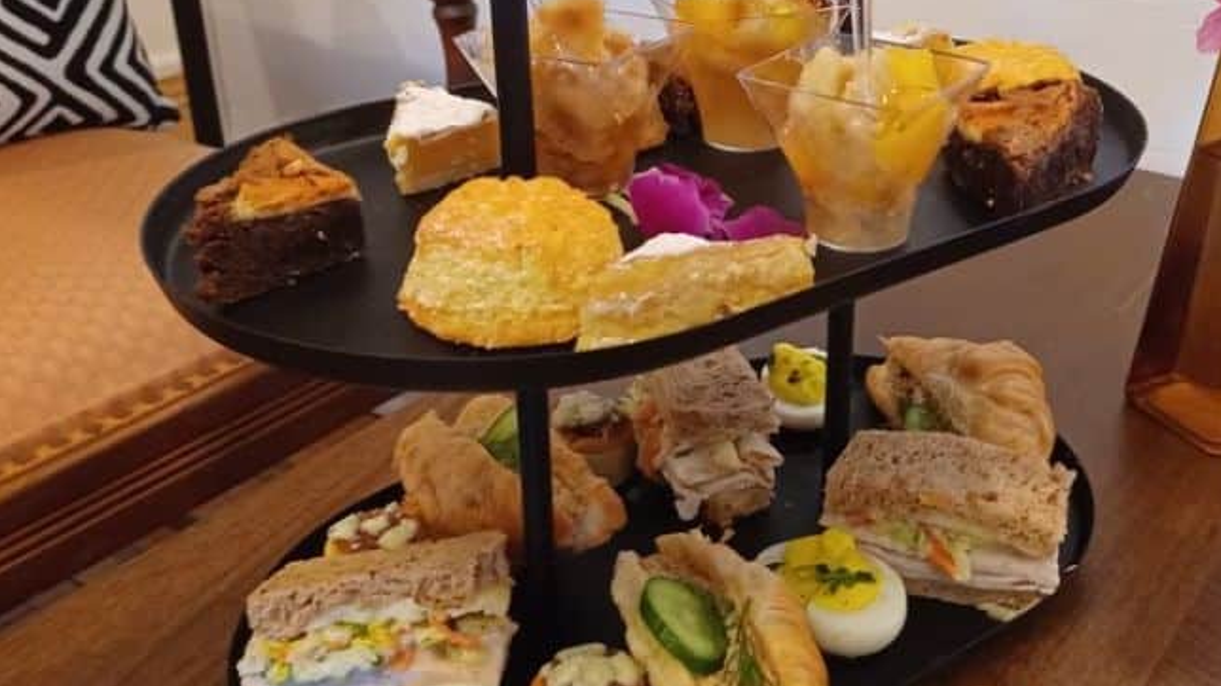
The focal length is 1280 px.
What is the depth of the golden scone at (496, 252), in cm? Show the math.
Endpoints: (411, 256), (622, 256)
Physical span ≈ 8.9 cm
Span in pixels = 622 − 411 = 211 px
Depth = focal length × physical span / span in pixels = 1280 × 8.9 / 211 = 54.0 cm
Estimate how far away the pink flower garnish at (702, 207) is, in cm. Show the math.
Endpoints: (631, 216), (798, 222)
Physical span ≈ 8.3 cm
Span in pixels = √((798 − 631)² + (222 − 216)²) = 167 px
Depth = focal length × physical span / span in pixels = 1280 × 8.3 / 167 = 63.6 cm
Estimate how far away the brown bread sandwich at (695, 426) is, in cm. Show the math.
Endpoints: (727, 348), (726, 527)
Physical span ≈ 10.4 cm
Span in pixels = √((727 − 726)² + (527 − 348)²) = 179 px
Depth = focal length × physical span / span in pixels = 1280 × 10.4 / 179 = 74.4 cm
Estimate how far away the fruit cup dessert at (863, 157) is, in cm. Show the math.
Endpoints: (742, 74), (984, 74)
Physical span ≈ 11.6 cm
Span in pixels = 984 − 742 = 242 px
Depth = focal length × physical span / span in pixels = 1280 × 11.6 / 242 = 61.4 cm
